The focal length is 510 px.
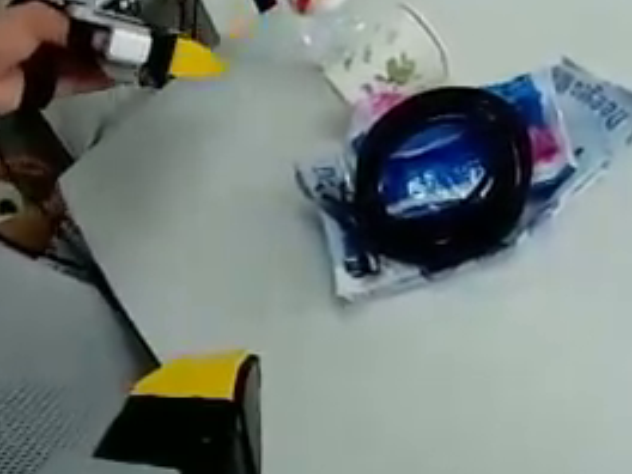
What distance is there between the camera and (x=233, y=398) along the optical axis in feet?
0.348

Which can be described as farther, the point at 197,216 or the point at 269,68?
the point at 269,68

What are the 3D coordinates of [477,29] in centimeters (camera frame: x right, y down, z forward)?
(14.5, -18.9, 41.7)

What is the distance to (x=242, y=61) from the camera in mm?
567

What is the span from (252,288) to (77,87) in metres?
0.214

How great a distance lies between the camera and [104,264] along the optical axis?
40.9 cm

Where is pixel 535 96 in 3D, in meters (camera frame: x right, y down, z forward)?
(0.128, -0.081, 0.269)

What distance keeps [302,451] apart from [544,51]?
0.342 metres

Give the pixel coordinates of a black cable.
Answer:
(441, 173)

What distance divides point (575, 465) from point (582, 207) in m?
0.147

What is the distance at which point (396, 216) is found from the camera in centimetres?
27.9

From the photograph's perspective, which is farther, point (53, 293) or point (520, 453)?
point (53, 293)

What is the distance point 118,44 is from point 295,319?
21.7 centimetres

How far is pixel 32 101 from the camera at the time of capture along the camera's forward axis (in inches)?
13.36

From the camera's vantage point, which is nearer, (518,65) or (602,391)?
(602,391)

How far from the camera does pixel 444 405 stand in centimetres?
22.3

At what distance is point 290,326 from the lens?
291 mm

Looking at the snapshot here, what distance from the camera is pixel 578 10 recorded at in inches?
14.88
